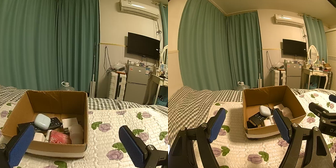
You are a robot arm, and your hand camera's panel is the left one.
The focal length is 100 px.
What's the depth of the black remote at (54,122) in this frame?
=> 1 ft
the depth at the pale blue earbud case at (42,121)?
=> 1 ft
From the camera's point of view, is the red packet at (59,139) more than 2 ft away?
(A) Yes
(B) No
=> B
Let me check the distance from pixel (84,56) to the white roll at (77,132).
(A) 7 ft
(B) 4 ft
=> A
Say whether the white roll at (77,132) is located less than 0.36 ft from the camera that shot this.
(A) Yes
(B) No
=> B
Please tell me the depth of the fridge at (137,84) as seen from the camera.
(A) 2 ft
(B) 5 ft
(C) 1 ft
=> B
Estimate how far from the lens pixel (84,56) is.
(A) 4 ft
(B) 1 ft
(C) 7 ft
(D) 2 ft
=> C
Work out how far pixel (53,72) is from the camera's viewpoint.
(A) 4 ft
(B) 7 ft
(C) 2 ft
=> B
